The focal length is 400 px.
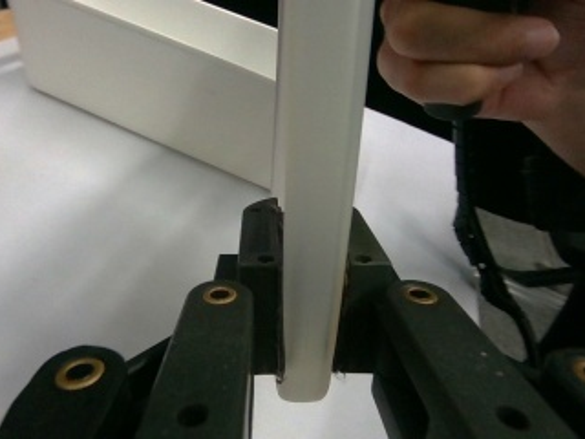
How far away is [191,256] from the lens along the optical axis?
257 millimetres

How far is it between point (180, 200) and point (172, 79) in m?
0.088

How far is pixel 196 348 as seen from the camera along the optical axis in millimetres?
59

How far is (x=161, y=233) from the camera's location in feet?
0.865

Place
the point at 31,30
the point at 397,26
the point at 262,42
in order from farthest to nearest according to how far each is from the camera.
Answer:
the point at 262,42 → the point at 31,30 → the point at 397,26

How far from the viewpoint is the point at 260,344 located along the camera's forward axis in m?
0.080

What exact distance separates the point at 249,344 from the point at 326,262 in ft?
0.065

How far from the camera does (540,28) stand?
0.510 feet

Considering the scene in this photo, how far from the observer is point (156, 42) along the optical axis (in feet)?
0.884

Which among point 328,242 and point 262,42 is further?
point 262,42

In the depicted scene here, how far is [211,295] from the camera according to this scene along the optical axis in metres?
0.074

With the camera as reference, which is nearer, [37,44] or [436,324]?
[436,324]

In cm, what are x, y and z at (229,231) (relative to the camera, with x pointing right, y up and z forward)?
(-4.6, -0.9, 28.3)

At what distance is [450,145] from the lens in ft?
1.626

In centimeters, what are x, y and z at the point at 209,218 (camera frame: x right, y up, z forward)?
(-6.1, 0.1, 28.6)

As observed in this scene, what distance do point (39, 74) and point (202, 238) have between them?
209 mm

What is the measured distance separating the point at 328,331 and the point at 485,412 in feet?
0.103
